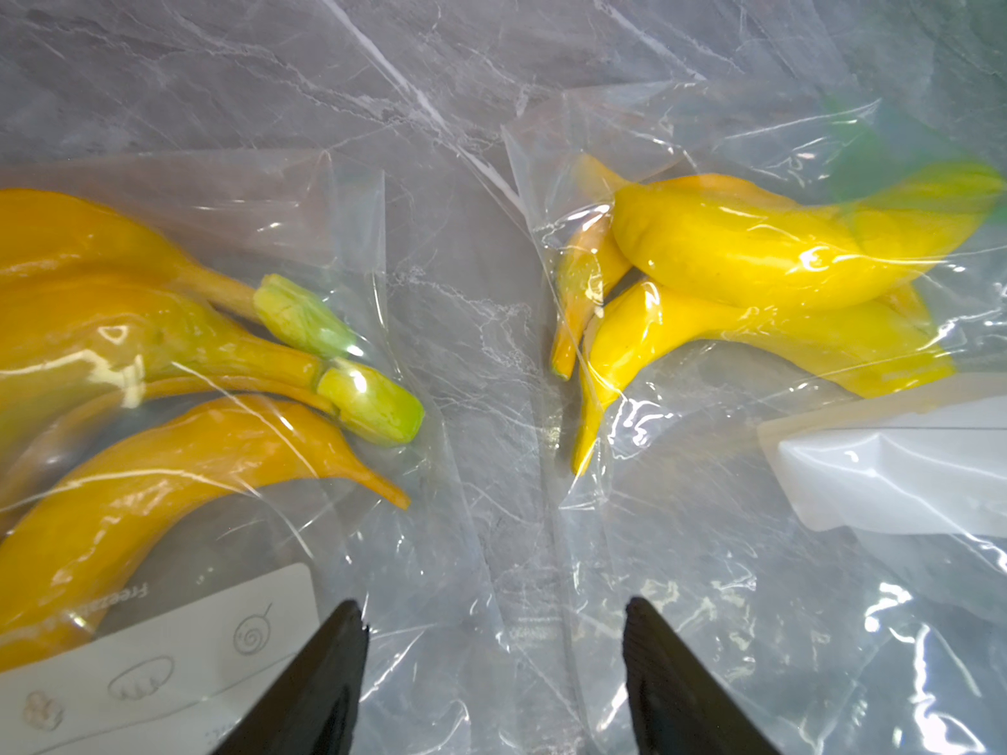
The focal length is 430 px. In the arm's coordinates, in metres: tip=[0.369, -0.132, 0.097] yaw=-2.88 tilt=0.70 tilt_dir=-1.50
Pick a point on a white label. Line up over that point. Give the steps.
White label: at (139, 699)
Going straight down, the gripper lands at: (465, 557)
Offset right in the picture ≈ -0.086 m
Offset up in the picture ≈ -0.021 m
Picture right, in the arm's axes = (cos(yaw), sin(yaw)) = (cos(-2.88), sin(-2.88)) = (-0.966, -0.259)
Picture up, in the arm's axes = (-sin(yaw), cos(yaw)) = (0.259, -0.966)
Move = offset right * picture right + offset up * picture up = -0.086 * (-0.966, -0.259) + (-0.021) * (0.259, -0.966) = (0.078, 0.043) m
Goal = tip + move = (0.369, -0.132) + (0.078, 0.043) = (0.447, -0.089) m
Length of the move = sqrt(0.078^2 + 0.043^2) = 0.089 m
Lined up already (within 0.02 m)? 0.089 >= 0.02, so no
